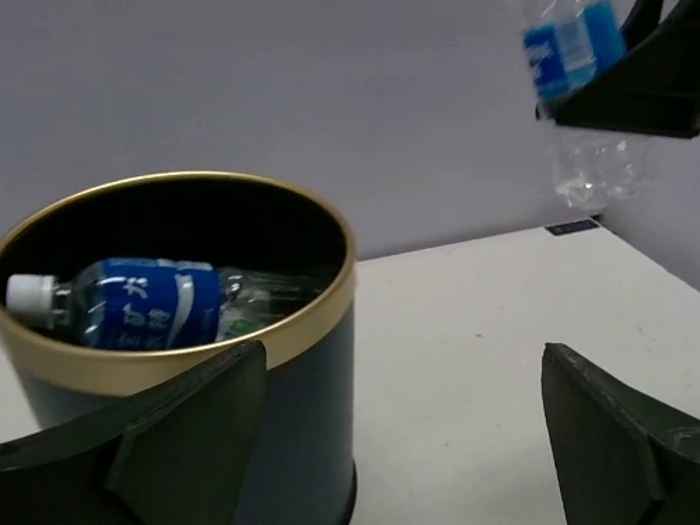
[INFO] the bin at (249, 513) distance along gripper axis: 34 mm.
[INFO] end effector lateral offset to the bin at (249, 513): 108 mm to the left.
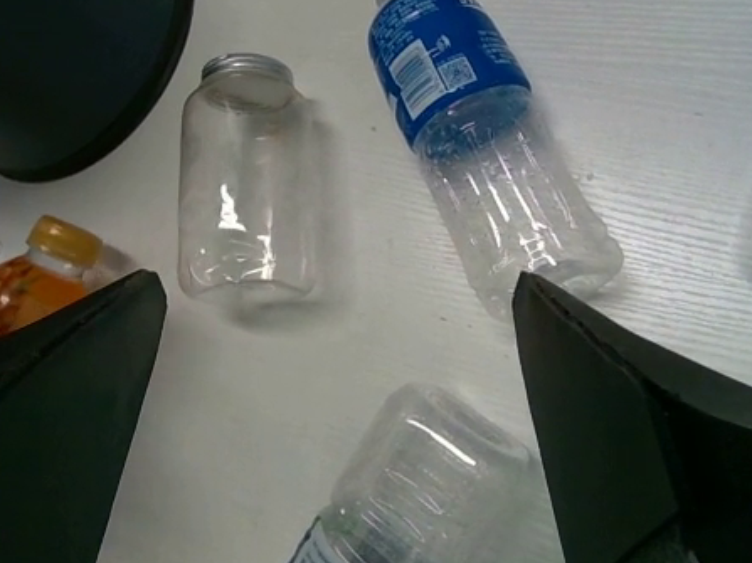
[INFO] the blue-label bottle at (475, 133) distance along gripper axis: 135 mm.
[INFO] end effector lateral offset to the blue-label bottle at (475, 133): 55 mm to the right.
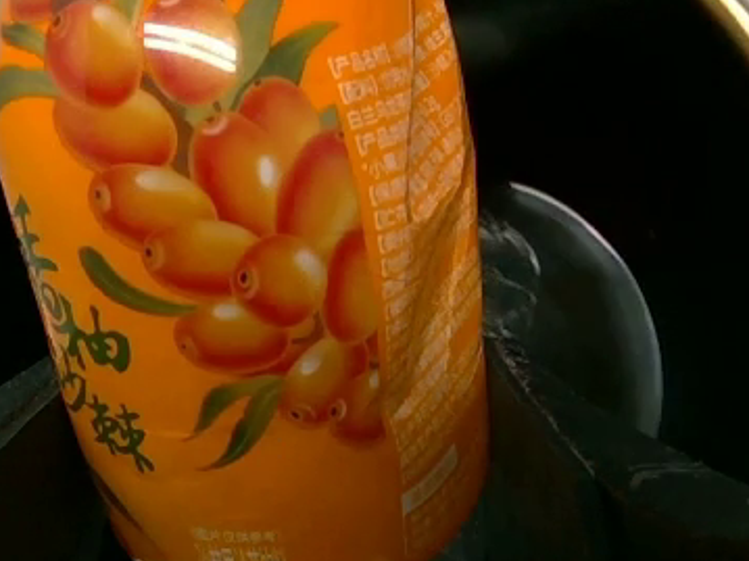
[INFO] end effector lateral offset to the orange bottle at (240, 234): 4 mm to the left.
